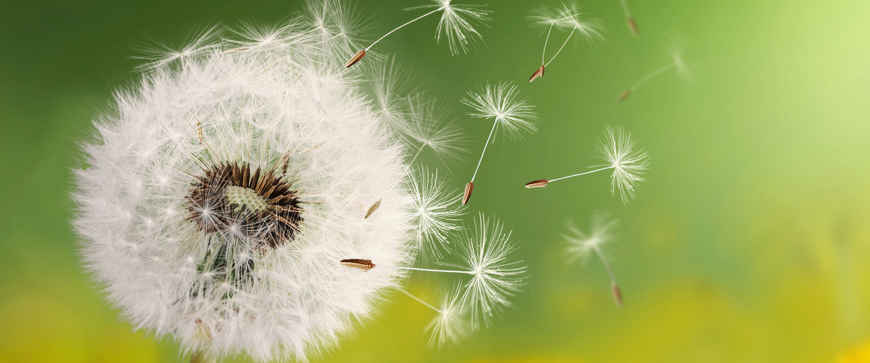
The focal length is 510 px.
(1) need width of the dandelion at pixel 250,197
(in cm)
Solution: about 4.4 centimetres
(2) what is distance of the dandelion at pixel 250,197 to the camera
(in cm)
Solution: about 5.8 centimetres
(3) Compute the real length of the dark center of seed head. (in cm)
Solution: about 1.3 centimetres
